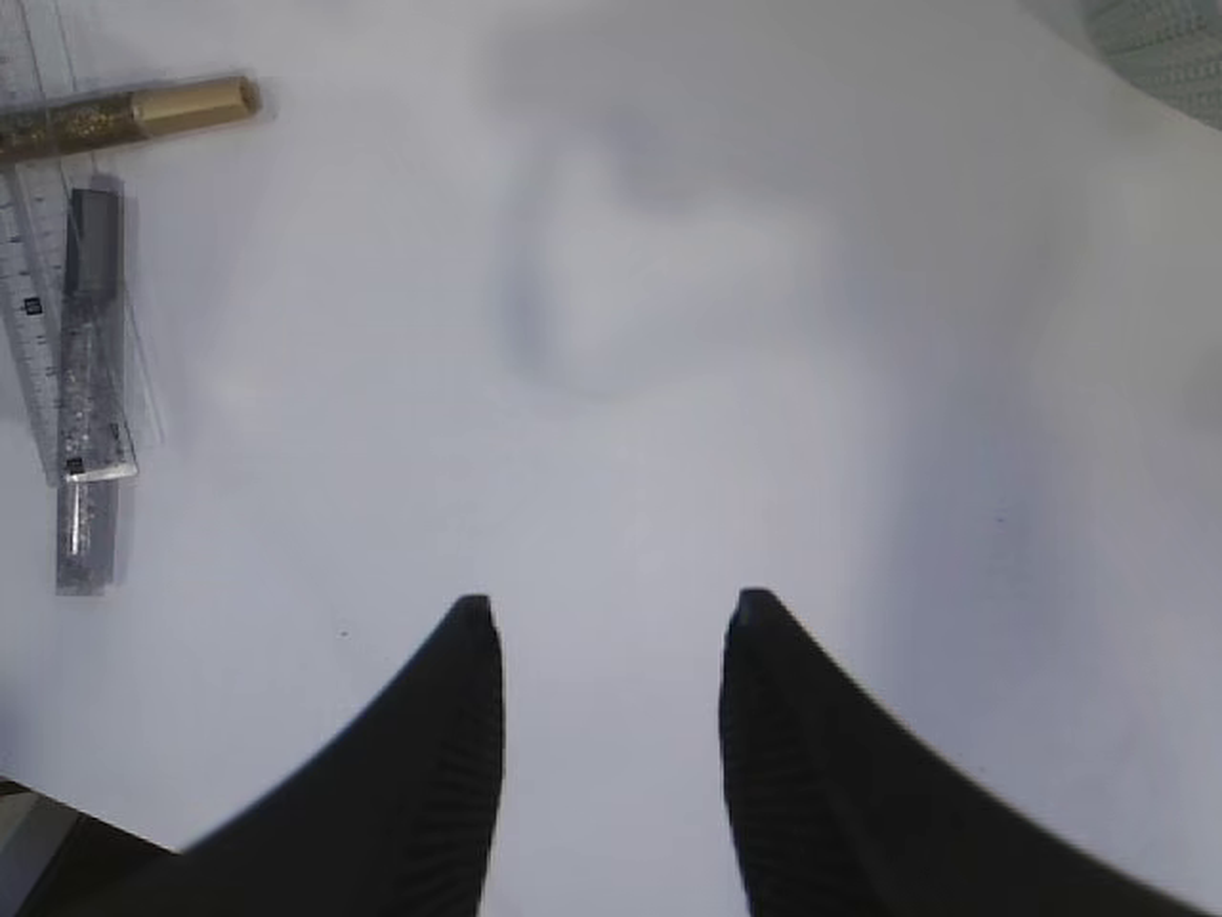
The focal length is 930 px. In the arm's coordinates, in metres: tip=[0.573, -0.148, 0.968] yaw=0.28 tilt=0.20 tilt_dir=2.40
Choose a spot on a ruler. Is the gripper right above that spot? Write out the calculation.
Ruler: pixel (35, 228)
Spot straight below the gripper: (655, 364)
Error right in the image ≈ -0.189 m
Error up in the image ≈ 0.040 m
Image right, in the arm's axes = (cos(yaw), sin(yaw)) = (cos(0.28), sin(0.28)) = (0.961, 0.276)
Image up, in the arm's axes = (-sin(yaw), cos(yaw)) = (-0.276, 0.961)
Move = error right × image right + error up × image up = -0.189 × (0.961, 0.276) + 0.040 × (-0.276, 0.961) = (-0.193, -0.014) m
New position = tip + move = (0.573, -0.148) + (-0.193, -0.014) = (0.380, -0.162) m
Length of the move = √((-0.193)² + (-0.014)²) = 0.194 m
Lined up (within 0.02 m)? 0.194 ≥ 0.02, so no
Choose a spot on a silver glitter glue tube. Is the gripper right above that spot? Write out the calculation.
Silver glitter glue tube: pixel (90, 316)
Spot straight below the gripper: (655, 364)
Error right in the image ≈ -0.173 m
Error up in the image ≈ 0.013 m
Image right, in the arm's axes = (cos(yaw), sin(yaw)) = (cos(0.28), sin(0.28)) = (0.961, 0.276)
Image up, in the arm's axes = (-sin(yaw), cos(yaw)) = (-0.276, 0.961)
Move = error right × image right + error up × image up = -0.173 × (0.961, 0.276) + 0.013 × (-0.276, 0.961) = (-0.170, -0.035) m
New position = tip + move = (0.573, -0.148) + (-0.170, -0.035) = (0.403, -0.183) m
Length of the move = √((-0.170)² + (-0.035)²) = 0.174 m
Lined up (within 0.02 m)? 0.174 ≥ 0.02, so no
